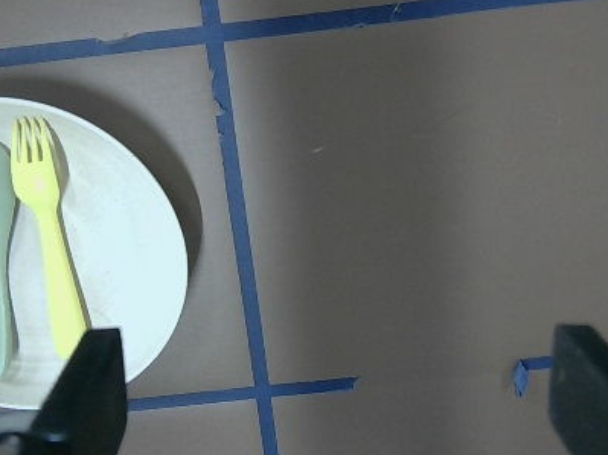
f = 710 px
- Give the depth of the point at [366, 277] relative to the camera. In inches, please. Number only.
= 17.4
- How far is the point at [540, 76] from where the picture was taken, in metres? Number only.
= 0.394
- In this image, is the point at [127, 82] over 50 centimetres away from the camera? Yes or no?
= no
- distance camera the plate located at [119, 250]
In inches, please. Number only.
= 16.9
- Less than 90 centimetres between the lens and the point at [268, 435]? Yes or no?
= yes
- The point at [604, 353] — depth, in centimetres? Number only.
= 13.2
